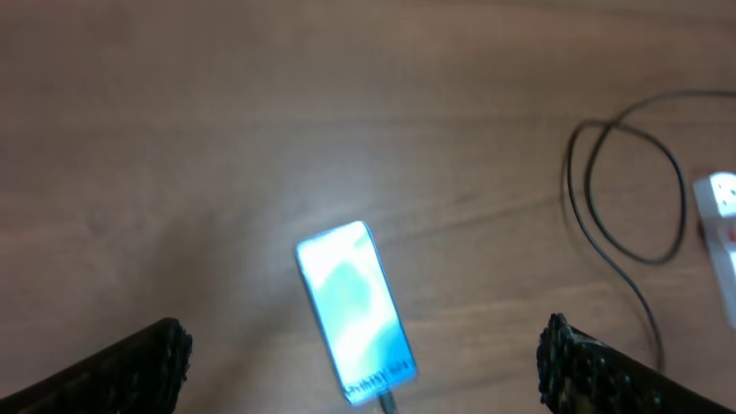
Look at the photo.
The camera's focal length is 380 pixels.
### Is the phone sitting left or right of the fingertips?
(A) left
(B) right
A

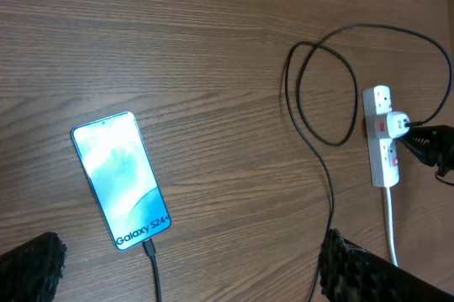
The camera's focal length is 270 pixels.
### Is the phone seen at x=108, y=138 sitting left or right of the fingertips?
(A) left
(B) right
A

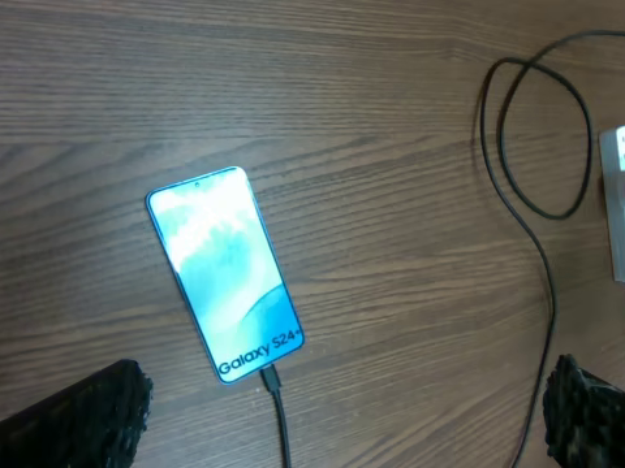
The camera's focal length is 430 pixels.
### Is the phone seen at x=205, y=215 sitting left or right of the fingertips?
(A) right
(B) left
B

